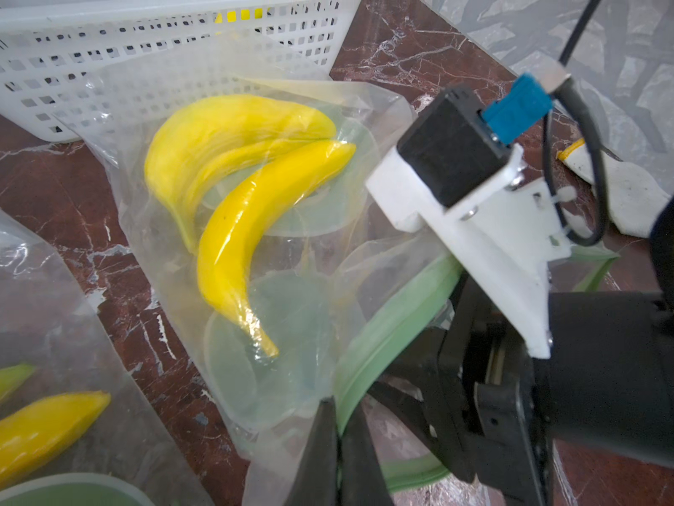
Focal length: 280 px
- Tell me which of the surface at (95,448) and the bag @ (135,227) sits nearer to the lens. Answer in a sentence.
- Pretty sure it's the surface at (95,448).
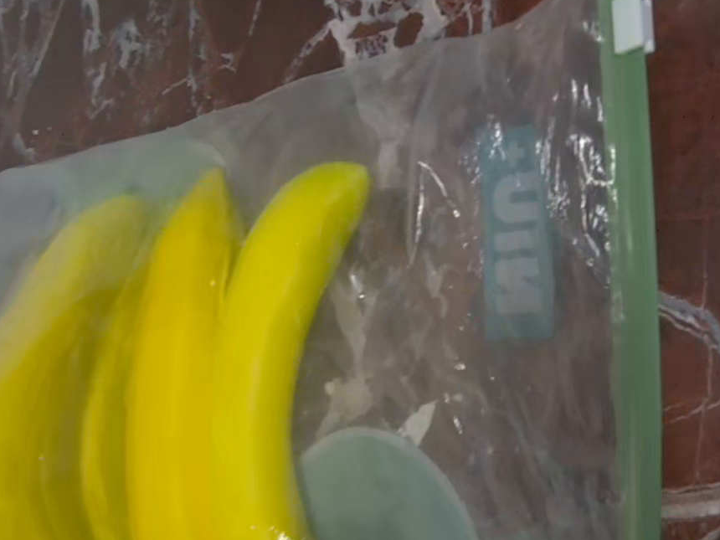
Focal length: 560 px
- Tell me which of the surface at (536,57) and the small white slider @ (632,19) sits nearer to the lens. Answer in a sentence.
- Pretty sure it's the small white slider @ (632,19).
